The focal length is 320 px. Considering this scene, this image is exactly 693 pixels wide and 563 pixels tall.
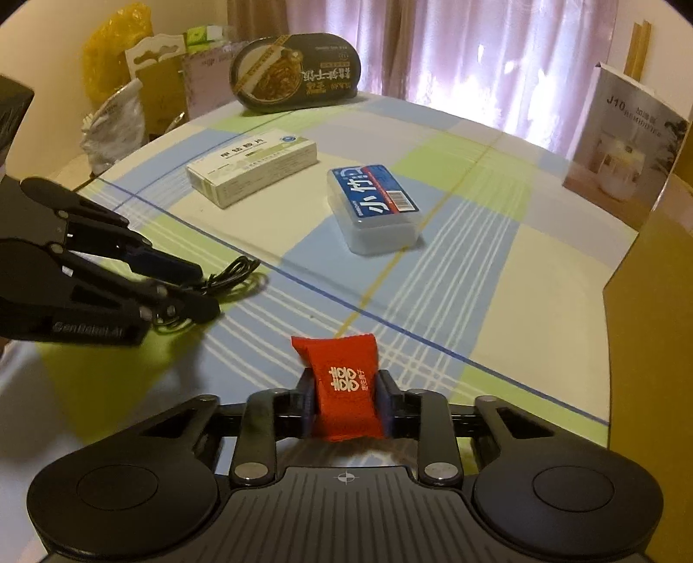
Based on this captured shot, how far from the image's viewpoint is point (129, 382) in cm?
16.2

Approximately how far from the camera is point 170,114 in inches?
35.15

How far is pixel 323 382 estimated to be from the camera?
13.3 centimetres

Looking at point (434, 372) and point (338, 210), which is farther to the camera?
point (338, 210)

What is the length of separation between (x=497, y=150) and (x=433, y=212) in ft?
0.738

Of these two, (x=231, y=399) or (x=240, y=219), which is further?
(x=240, y=219)

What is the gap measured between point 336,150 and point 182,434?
1.170 feet

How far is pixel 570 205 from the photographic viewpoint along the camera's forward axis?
0.314 m

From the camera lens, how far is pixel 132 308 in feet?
0.390

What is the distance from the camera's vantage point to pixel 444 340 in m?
0.193

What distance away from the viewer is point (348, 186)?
242 mm

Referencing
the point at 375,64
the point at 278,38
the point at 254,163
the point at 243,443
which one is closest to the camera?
the point at 243,443

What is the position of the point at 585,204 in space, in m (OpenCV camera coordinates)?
(0.310, -0.123, 0.321)

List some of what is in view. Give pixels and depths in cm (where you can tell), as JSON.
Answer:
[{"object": "red packet", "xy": [342, 381], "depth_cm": 13.5}, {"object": "cable", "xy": [234, 277]}]

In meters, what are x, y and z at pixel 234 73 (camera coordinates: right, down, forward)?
(-0.165, -0.338, 0.380)

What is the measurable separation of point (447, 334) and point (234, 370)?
129 mm

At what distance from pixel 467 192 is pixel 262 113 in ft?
1.133

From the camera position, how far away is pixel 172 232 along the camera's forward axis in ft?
0.830
